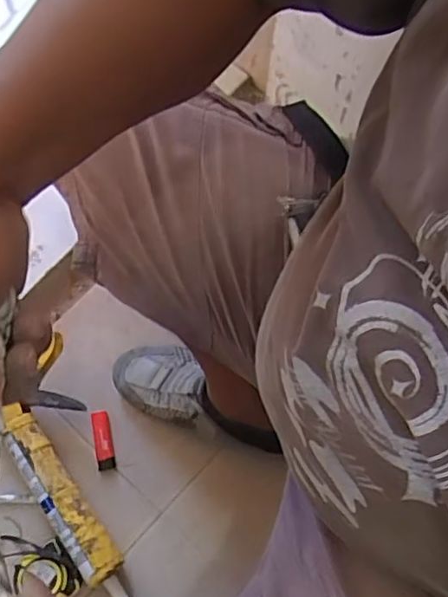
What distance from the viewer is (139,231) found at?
1.818 feet

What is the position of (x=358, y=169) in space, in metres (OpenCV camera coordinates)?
(0.073, -0.070, 0.342)

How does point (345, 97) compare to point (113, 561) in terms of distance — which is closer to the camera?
point (113, 561)

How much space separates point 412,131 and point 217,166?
0.856ft

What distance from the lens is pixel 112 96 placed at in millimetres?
353

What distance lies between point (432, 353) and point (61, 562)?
611mm

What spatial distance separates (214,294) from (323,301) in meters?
0.237

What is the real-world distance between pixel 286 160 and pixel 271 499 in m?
0.464

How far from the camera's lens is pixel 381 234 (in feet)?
1.056

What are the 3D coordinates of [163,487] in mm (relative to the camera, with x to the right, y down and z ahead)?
(-82, 255, 820)

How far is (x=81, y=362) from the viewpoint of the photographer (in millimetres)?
830

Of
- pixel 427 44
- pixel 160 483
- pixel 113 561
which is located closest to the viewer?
pixel 427 44

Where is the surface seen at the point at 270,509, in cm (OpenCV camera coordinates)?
(6.2, 27.9, 80.3)

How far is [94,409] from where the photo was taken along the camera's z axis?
0.836m

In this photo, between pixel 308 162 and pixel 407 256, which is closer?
pixel 407 256

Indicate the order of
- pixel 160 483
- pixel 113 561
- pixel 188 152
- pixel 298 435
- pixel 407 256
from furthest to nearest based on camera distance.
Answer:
pixel 160 483
pixel 113 561
pixel 188 152
pixel 298 435
pixel 407 256

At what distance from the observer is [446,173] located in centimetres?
27.2

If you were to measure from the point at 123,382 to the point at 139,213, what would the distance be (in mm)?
345

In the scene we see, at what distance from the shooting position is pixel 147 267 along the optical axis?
0.569 meters

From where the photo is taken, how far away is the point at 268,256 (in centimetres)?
54.0

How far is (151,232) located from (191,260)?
4.4cm

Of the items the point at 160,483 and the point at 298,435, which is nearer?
the point at 298,435

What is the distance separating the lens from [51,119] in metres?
0.325
